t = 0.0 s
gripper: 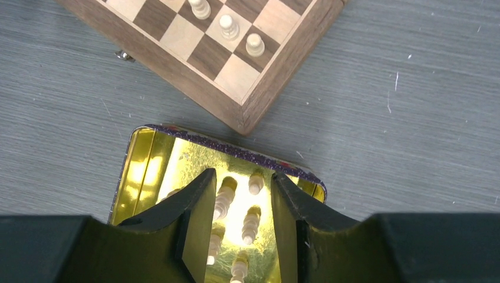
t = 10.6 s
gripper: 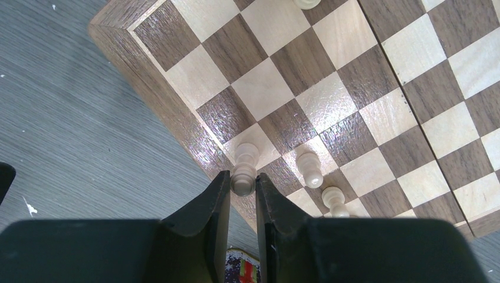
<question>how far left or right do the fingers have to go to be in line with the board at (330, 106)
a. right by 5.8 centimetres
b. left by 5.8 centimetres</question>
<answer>a</answer>
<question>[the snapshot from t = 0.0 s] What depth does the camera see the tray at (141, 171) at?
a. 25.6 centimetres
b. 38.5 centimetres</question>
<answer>a</answer>
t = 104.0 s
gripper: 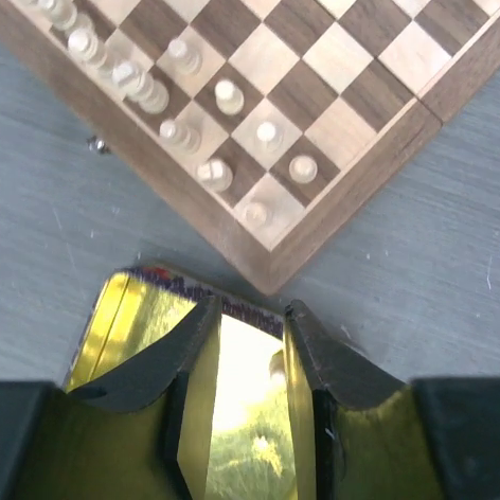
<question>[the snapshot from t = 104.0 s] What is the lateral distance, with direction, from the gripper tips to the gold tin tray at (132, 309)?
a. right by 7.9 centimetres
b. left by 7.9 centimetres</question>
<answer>b</answer>
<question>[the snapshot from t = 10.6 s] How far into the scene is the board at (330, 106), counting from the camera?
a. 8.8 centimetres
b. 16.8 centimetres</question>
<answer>b</answer>
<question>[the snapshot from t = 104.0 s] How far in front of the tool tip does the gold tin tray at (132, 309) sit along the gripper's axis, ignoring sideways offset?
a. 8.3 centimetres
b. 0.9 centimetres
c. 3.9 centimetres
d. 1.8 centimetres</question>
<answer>a</answer>
